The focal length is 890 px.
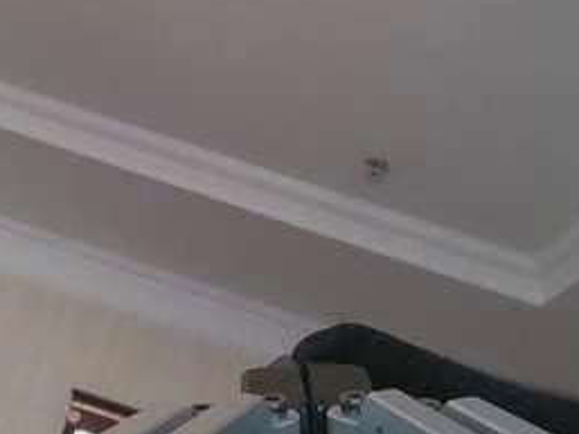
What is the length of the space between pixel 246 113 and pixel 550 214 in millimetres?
973

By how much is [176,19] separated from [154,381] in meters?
1.776

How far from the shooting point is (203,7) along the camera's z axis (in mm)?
2267

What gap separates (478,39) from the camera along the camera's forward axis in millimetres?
2105

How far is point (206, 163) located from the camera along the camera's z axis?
296.9cm

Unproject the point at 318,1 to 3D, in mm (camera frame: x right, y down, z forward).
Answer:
(70, -526, 2134)

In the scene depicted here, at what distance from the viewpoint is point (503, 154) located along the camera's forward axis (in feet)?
8.246

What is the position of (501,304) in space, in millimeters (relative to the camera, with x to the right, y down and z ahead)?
(726, 298, 3110)

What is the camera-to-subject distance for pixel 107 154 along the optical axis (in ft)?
9.634

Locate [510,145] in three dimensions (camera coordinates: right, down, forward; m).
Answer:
(0.604, -0.202, 2.462)

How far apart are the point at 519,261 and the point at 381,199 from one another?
526 mm

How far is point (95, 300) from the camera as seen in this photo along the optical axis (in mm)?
3715

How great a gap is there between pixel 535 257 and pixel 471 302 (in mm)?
296

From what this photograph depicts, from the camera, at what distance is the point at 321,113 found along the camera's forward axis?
8.425 feet

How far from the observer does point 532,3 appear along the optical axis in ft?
6.432

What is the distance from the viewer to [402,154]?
2653mm

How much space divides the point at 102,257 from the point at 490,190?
5.840 feet

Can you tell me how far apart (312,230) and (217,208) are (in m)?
0.333
